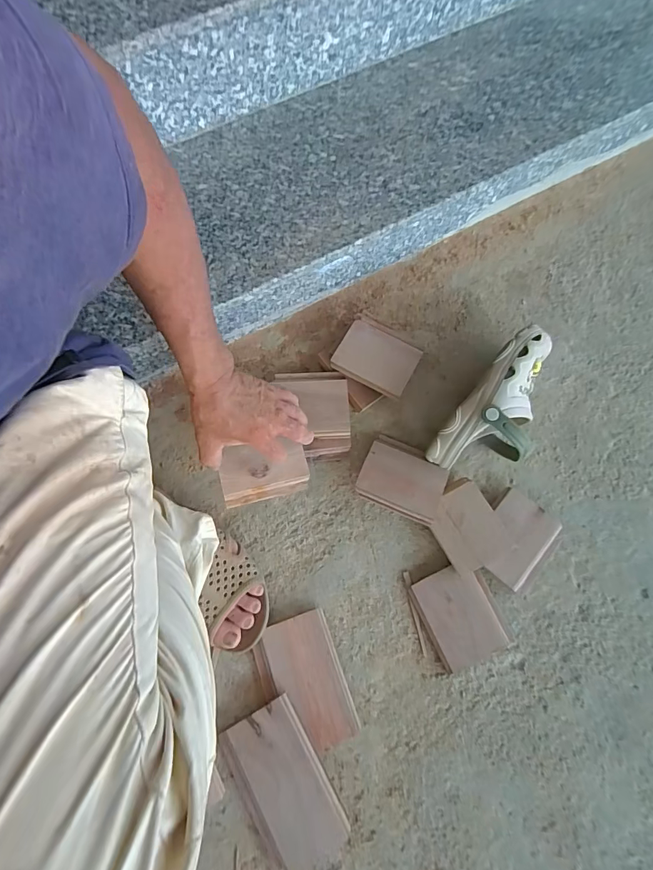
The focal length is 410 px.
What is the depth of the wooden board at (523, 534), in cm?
56.5
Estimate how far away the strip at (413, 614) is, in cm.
54.7
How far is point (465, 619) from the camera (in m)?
0.54
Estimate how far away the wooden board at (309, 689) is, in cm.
51.8
